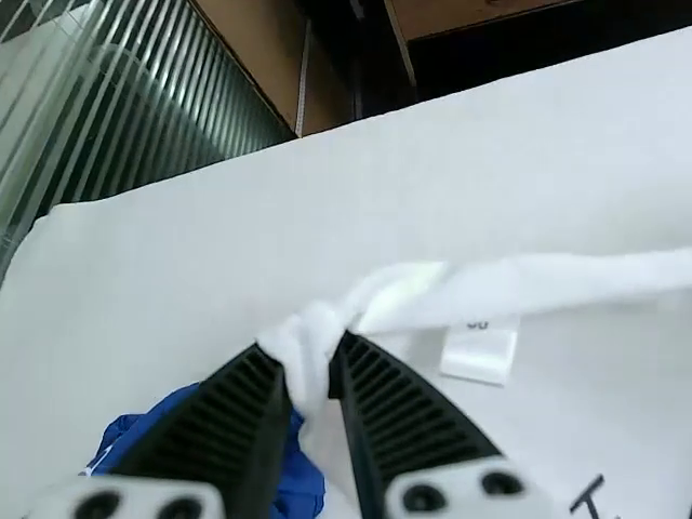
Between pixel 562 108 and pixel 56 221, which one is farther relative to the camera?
pixel 56 221

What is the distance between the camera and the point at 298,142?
0.451 meters

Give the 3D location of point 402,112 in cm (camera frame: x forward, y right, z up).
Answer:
(42.1, 4.9, 12.8)

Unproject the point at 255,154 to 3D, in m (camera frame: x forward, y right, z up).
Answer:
(0.466, -0.086, 0.103)

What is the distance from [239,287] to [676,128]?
32.7 centimetres

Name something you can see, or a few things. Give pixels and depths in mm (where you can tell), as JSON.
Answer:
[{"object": "sewn-in label", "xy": [478, 351], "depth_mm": 288}, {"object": "blue cloth", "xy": [135, 442]}, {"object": "white shirt", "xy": [540, 281]}]

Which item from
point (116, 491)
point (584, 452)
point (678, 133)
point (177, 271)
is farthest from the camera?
point (177, 271)

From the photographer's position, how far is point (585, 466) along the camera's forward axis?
24.4 cm

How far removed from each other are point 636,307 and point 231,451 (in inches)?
10.27

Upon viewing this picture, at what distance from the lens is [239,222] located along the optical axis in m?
0.425

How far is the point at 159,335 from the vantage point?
39.2 cm

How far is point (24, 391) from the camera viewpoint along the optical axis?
415 millimetres

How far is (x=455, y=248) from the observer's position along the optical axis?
0.334m

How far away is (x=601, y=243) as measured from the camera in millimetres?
299

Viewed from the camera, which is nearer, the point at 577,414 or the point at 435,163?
the point at 577,414

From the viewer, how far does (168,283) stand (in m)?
0.418

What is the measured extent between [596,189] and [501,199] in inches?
2.32

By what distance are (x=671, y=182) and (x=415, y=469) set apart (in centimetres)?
30.3
